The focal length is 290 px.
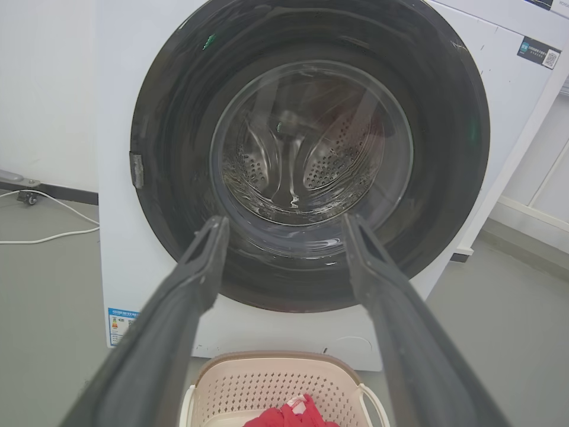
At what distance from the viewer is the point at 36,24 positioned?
782 mm

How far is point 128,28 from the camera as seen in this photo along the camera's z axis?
336 millimetres

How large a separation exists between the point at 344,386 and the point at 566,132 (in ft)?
5.890

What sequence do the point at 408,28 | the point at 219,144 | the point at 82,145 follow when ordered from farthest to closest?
1. the point at 82,145
2. the point at 219,144
3. the point at 408,28

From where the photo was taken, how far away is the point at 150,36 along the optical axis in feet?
1.121

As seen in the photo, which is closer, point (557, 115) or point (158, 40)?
point (158, 40)

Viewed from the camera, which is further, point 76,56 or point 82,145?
point 82,145

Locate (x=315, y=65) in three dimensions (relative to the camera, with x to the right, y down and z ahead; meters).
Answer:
(0.040, -0.193, 0.371)

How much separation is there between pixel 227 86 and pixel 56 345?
64.1cm

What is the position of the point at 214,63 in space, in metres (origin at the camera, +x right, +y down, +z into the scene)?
(-0.084, -0.180, 0.342)

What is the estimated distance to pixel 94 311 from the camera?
0.700m

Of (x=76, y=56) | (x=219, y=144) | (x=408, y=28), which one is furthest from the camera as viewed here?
(x=76, y=56)

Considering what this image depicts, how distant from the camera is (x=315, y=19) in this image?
0.318 m

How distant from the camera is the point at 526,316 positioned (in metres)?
1.048

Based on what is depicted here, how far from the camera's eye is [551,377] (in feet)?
2.648

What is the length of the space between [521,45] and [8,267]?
1177mm

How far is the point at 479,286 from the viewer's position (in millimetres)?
1157

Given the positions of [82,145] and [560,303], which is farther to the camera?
[560,303]

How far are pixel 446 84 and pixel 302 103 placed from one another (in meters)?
0.187

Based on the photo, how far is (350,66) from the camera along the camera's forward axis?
1.189ft

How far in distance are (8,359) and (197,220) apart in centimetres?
50.8

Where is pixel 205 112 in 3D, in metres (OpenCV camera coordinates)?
(-0.105, -0.134, 0.383)

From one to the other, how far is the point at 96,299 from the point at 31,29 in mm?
781
